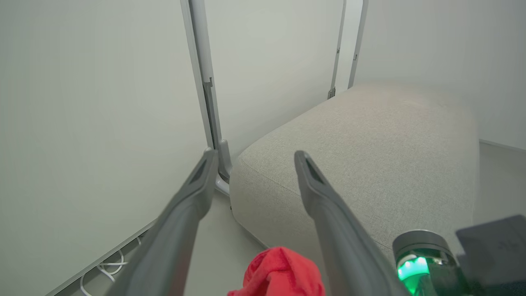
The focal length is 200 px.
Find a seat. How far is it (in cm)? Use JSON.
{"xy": [370, 144], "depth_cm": 54.2}
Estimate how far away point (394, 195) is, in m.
0.392
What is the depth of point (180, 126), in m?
0.671
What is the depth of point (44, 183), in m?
0.440
